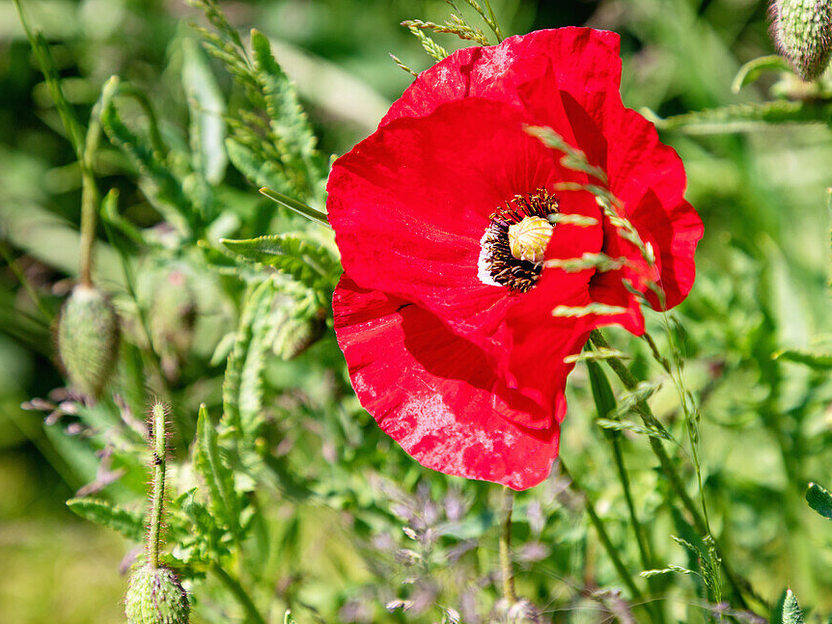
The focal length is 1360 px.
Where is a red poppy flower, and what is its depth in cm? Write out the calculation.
Location: (495, 248)
Endpoints: (423, 461), (575, 28)
Size in the image = sqrt((575 - 423)^2 + (461 - 28)^2) = 459 px
True size: about 7.1 cm
Distance from the camera = focal length * true size / size in the image = 1360 * 7.1 / 459 = 21.0 cm
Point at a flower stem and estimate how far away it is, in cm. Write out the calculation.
Location: (668, 461)
Endpoints: (597, 332), (744, 606)
Size in the image = sqrt((744 - 597)^2 + (606 - 332)^2) = 311 px
True size: about 4.9 cm
Distance from the camera = focal length * true size / size in the image = 1360 * 4.9 / 311 = 21.4 cm
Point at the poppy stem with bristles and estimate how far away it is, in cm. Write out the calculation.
Location: (158, 482)
Endpoints: (153, 567), (160, 402)
Size in the image = sqrt((160 - 153)^2 + (567 - 402)^2) = 165 px
True size: about 2.5 cm
Distance from the camera = focal length * true size / size in the image = 1360 * 2.5 / 165 = 20.6 cm
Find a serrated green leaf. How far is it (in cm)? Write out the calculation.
Location: (248, 364)
Endpoints: (235, 436), (261, 283)
Size in the image = sqrt((261 - 235)^2 + (436 - 283)^2) = 155 px
True size: about 2.8 cm
Distance from the camera = focal length * true size / size in the image = 1360 * 2.8 / 155 = 24.6 cm
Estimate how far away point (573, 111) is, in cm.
20.7
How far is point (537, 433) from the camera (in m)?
0.20
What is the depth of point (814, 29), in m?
0.23
